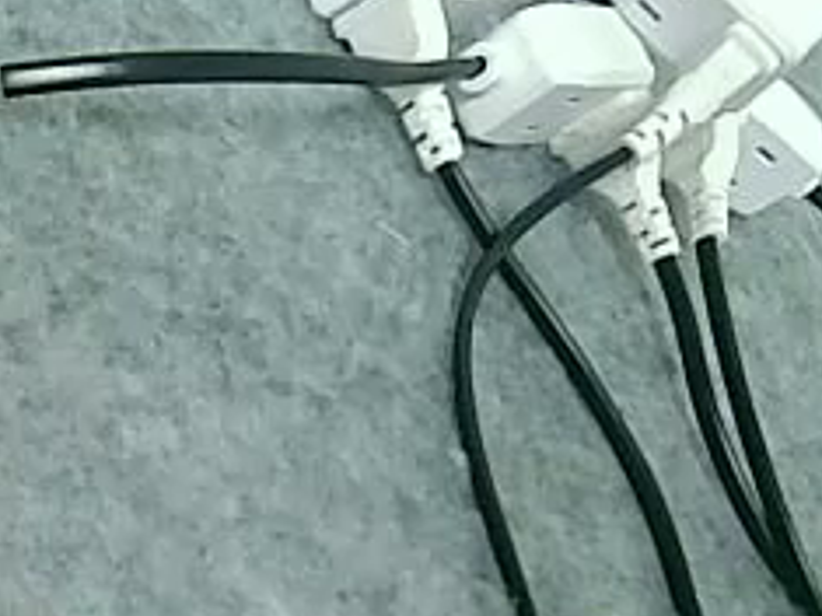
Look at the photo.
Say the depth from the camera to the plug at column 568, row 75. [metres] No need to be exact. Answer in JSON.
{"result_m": 0.34}

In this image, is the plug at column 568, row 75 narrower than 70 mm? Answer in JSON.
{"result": true}

